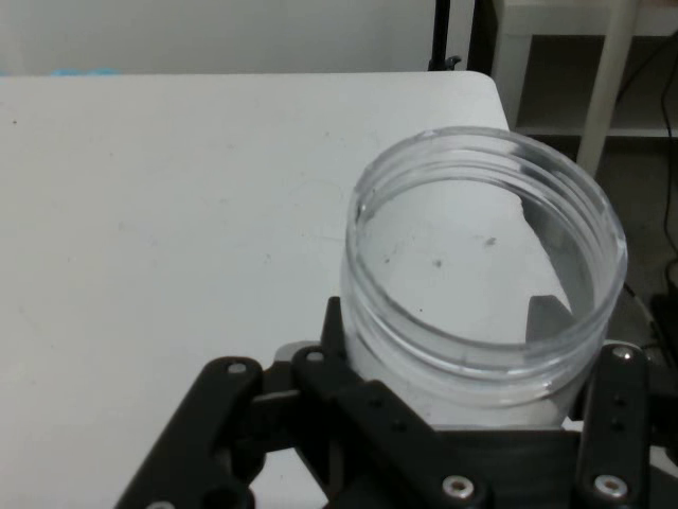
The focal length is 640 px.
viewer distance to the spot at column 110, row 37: 101.8 cm.
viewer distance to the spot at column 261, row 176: 56.3 cm.
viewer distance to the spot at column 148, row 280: 48.1 cm.
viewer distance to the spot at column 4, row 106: 65.9 cm.
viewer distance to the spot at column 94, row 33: 101.2 cm.
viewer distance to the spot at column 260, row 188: 55.1 cm.
